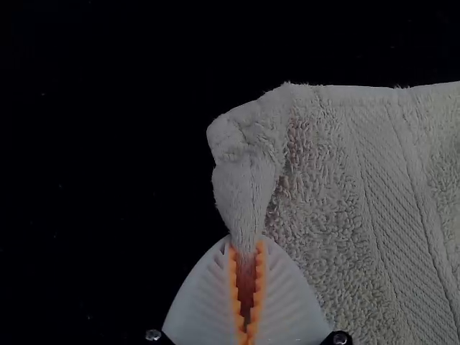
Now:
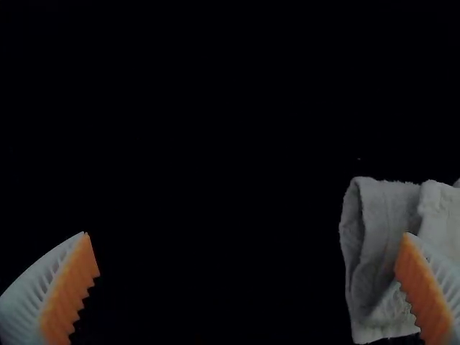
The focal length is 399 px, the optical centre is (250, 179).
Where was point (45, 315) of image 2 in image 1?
on the gripper
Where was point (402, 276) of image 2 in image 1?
on the gripper
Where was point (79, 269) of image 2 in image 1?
on the gripper
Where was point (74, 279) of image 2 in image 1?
on the gripper
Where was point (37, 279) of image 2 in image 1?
on the gripper
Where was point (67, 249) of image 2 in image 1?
on the gripper
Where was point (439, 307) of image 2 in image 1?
on the gripper
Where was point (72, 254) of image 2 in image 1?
on the gripper
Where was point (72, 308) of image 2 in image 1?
on the gripper
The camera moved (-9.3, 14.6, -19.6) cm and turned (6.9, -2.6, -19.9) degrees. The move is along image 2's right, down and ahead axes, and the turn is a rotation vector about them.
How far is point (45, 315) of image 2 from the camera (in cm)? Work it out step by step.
Match in image 1: it moves with the camera, so can't triangulate
Estimated depth ≈ 8.5 cm
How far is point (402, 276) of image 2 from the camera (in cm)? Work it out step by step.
Match in image 1: it moves with the camera, so can't triangulate
Estimated depth ≈ 11.9 cm
